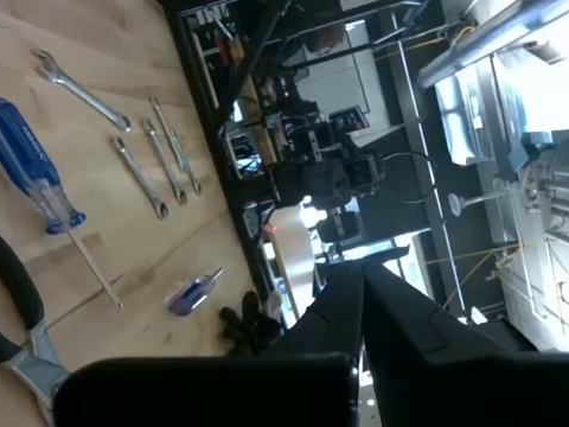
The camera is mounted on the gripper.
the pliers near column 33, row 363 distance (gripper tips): 0.232 metres.
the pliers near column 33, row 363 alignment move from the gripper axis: Left 0.187 metres and down 0.109 metres.
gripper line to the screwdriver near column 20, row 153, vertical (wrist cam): Up 0.003 metres.
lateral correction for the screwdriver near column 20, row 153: Left.
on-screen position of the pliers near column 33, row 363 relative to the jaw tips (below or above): Below.
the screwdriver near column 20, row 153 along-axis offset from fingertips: 0.147 metres.
